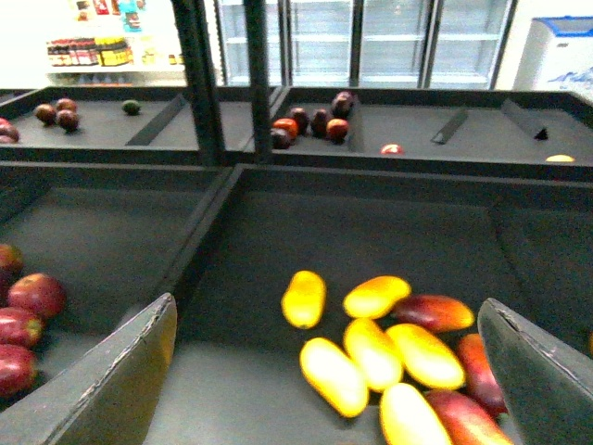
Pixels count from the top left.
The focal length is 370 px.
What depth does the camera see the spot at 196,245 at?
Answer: roughly 71.0 centimetres
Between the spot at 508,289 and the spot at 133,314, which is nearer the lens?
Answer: the spot at 133,314
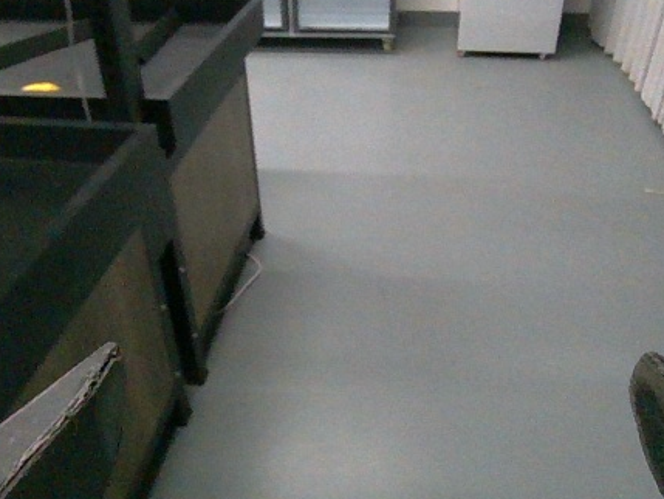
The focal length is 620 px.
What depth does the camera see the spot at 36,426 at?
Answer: roughly 7.8 centimetres
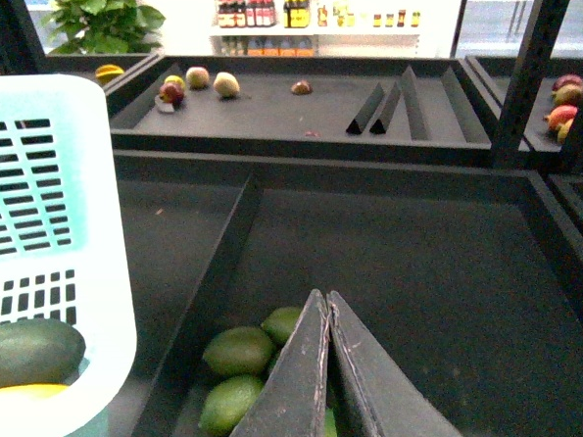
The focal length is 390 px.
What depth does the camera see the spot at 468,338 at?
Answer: roughly 55.9 centimetres
